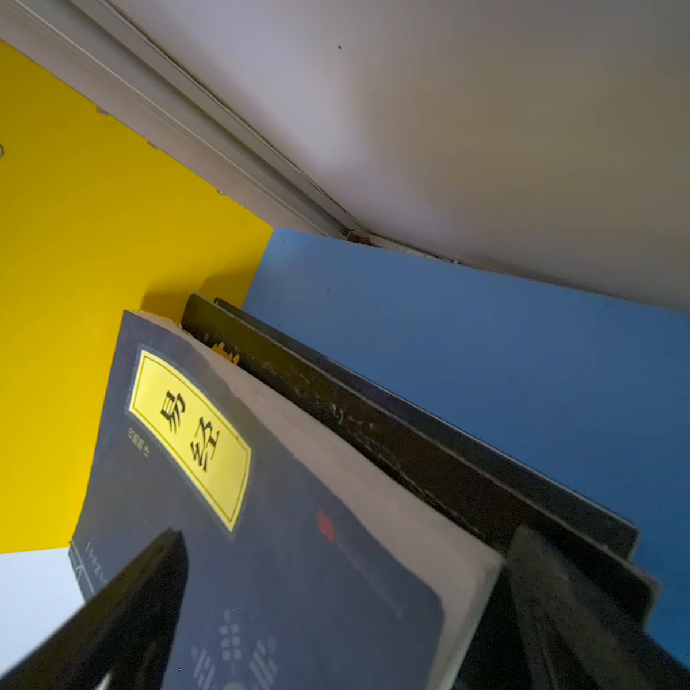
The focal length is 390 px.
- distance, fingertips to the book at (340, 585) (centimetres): 0.7
